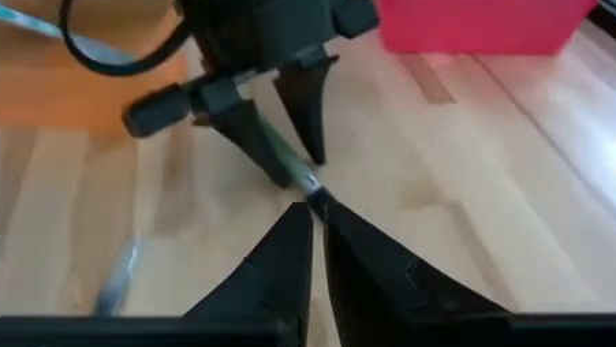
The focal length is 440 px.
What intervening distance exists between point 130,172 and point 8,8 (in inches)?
7.67

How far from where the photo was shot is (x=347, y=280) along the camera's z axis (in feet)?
0.280

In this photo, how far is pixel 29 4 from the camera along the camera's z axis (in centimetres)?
39.6

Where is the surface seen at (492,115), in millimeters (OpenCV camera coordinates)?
(147, -47, 365)

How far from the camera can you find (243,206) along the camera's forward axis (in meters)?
0.308

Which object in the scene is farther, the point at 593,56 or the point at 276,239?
the point at 593,56

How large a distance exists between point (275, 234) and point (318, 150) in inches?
9.28

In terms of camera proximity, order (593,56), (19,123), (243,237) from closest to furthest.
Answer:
(243,237) → (19,123) → (593,56)

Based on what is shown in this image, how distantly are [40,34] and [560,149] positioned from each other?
44.8 cm

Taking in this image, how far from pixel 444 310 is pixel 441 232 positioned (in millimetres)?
239

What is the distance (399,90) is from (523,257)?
17.3 cm

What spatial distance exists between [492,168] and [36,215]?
0.326 m

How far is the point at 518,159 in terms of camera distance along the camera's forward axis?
1.094 ft

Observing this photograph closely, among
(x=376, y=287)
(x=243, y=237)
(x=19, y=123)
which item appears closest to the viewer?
(x=376, y=287)

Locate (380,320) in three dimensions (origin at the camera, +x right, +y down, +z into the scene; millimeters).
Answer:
(11, 22, 70)

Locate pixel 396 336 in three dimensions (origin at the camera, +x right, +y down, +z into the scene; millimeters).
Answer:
(12, 23, 64)

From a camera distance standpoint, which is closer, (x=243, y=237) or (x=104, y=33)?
(x=243, y=237)

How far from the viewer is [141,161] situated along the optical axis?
0.338 metres

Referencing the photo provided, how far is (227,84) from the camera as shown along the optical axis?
0.867 feet

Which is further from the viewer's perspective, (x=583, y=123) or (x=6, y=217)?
(x=583, y=123)

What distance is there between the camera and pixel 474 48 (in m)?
0.416

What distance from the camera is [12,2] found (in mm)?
394

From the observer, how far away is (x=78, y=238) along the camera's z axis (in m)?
0.292
